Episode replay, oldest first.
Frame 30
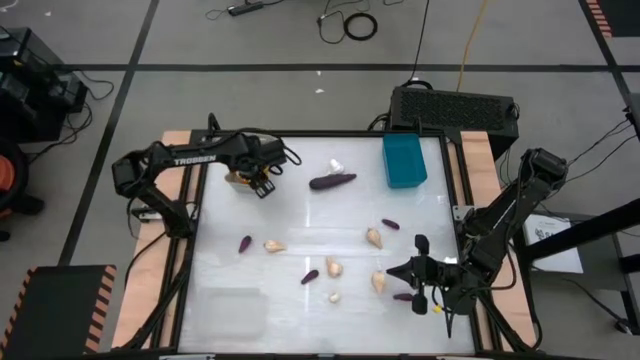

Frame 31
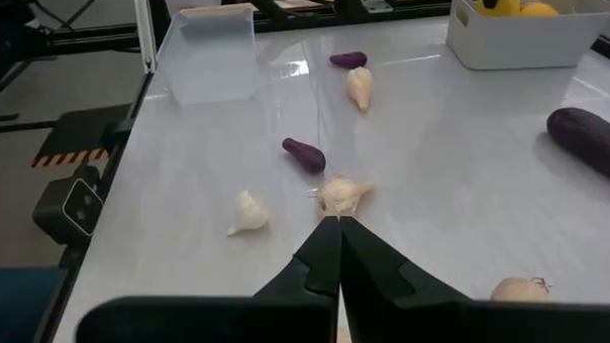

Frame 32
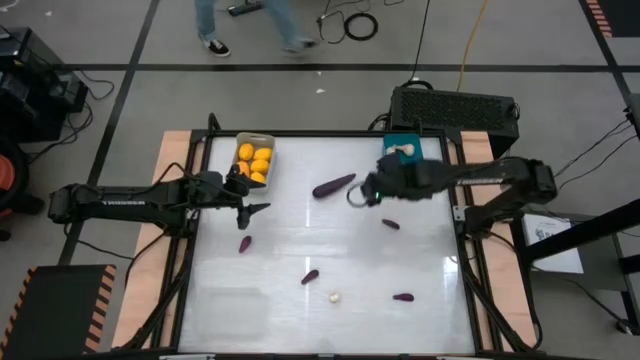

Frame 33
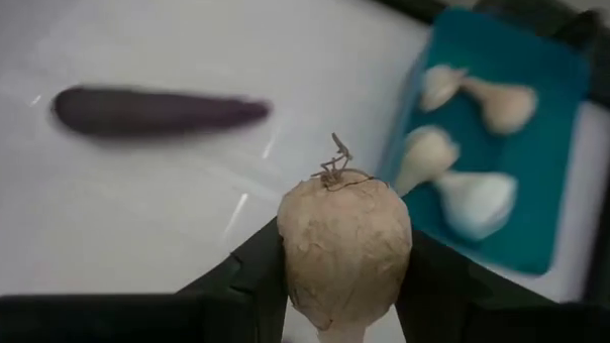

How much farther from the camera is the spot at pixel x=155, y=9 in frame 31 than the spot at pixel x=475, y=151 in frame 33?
0.266 m
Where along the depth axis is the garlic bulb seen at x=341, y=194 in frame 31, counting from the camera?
0.284 m
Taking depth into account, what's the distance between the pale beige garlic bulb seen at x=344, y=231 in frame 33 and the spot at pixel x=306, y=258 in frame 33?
0.012 m
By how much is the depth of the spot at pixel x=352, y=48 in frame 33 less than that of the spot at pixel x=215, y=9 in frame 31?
0.231 m
